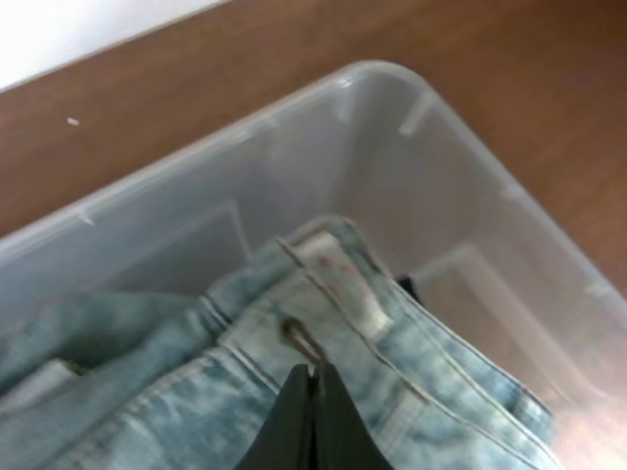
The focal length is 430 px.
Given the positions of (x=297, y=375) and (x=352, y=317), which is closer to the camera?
(x=297, y=375)

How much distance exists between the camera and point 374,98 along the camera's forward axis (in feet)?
0.663

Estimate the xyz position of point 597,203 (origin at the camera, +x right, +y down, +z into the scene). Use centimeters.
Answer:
(23.8, -2.7, 35.0)

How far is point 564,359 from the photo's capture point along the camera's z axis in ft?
0.628

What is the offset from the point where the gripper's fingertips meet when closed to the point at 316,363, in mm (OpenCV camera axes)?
(1, 16, 67)

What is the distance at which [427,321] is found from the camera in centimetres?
18.6

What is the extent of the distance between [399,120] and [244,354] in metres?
0.129

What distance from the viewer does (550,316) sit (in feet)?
0.624

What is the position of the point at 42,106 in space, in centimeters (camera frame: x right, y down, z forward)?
(-20.7, -9.8, 32.3)

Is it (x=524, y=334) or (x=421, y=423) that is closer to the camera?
(x=421, y=423)

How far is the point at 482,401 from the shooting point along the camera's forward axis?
17.6cm

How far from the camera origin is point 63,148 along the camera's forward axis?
0.312m

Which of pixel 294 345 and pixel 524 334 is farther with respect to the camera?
pixel 524 334

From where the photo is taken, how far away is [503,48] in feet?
1.329

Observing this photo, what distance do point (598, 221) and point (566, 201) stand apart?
30mm

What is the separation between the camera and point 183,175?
0.174 meters

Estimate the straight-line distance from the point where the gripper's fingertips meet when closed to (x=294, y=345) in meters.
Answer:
0.070

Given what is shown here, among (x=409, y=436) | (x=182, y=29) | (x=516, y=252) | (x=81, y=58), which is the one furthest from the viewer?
(x=182, y=29)

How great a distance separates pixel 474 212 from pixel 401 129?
2.09 inches

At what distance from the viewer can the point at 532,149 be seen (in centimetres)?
36.3

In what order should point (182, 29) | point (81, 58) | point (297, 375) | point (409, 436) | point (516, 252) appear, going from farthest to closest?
1. point (182, 29)
2. point (81, 58)
3. point (516, 252)
4. point (409, 436)
5. point (297, 375)

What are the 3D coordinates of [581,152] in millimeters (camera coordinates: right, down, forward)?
(237, -73, 368)

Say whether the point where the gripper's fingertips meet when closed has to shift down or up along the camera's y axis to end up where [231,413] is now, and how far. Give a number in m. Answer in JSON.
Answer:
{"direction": "down", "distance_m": 0.030}

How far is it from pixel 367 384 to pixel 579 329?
9.7 centimetres

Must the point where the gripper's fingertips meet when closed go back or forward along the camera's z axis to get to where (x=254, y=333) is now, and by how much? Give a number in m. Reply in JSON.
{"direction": "forward", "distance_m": 0.069}

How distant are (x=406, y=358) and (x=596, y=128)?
336 millimetres

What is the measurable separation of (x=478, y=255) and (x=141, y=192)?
157mm
